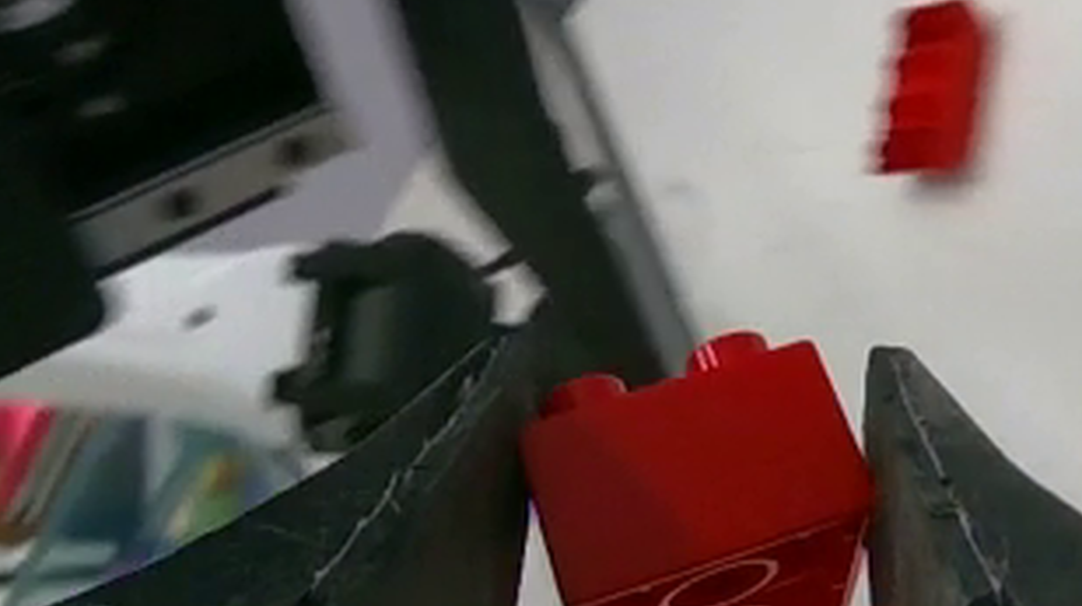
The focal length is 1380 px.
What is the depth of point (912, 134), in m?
0.478
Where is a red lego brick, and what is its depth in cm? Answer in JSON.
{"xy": [936, 96], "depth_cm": 47.4}
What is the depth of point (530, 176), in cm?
18.4
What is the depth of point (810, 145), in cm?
55.6
